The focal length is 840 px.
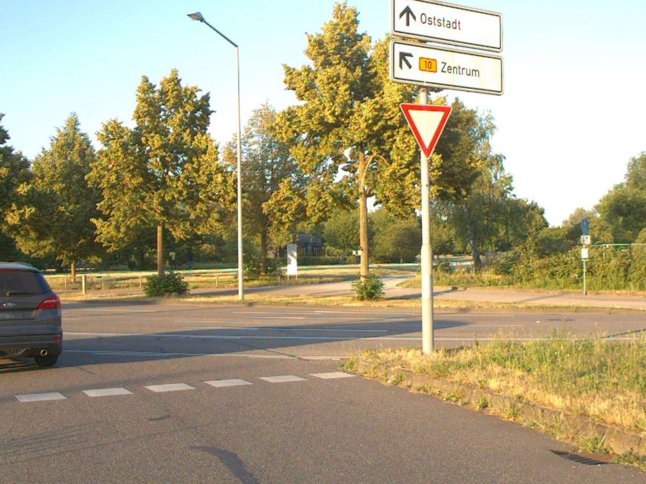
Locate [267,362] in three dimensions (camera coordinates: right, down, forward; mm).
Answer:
(-840, 1722, 12587)

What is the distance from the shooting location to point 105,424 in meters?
7.90

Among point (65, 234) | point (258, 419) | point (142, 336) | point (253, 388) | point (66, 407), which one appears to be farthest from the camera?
point (65, 234)

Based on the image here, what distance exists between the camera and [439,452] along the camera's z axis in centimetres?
671

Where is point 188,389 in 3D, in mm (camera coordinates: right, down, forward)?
(-1602, 1677, 9939)

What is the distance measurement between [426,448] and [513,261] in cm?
3648

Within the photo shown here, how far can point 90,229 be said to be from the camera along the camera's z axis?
45.7m

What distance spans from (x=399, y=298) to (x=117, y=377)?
22089mm

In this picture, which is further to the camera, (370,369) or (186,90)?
(186,90)

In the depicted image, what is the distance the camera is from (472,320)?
22.2 metres

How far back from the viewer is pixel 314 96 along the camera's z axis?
30115mm

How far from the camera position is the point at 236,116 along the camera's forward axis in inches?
1293

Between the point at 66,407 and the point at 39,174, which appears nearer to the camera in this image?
the point at 66,407

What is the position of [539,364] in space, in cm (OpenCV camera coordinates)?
(243, 131, 942)

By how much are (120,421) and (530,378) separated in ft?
14.1

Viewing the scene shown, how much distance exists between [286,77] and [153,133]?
7.14 metres

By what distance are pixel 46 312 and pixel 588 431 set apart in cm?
711

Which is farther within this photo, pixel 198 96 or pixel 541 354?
pixel 198 96

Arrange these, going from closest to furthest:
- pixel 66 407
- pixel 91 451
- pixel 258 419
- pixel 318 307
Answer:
pixel 91 451, pixel 258 419, pixel 66 407, pixel 318 307

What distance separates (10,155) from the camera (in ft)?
132

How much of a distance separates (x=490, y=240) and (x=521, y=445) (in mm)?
57121

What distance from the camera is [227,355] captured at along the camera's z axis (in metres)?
13.4

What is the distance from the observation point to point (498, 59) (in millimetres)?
12453
